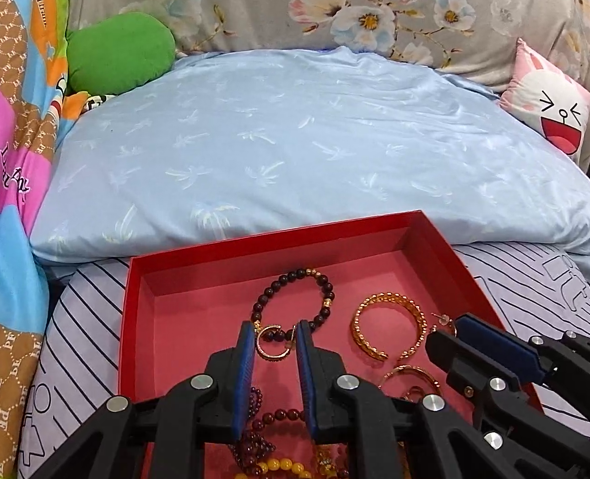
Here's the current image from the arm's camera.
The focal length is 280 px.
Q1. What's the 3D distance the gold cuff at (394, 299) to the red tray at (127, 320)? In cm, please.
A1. 19.5 cm

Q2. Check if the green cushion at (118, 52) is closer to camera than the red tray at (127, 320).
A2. no

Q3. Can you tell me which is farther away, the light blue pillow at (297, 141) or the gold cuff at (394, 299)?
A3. the light blue pillow

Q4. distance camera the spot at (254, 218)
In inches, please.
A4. 8.8 in

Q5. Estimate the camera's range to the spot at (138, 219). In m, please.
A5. 0.217 m

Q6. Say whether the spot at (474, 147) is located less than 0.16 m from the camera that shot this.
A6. no

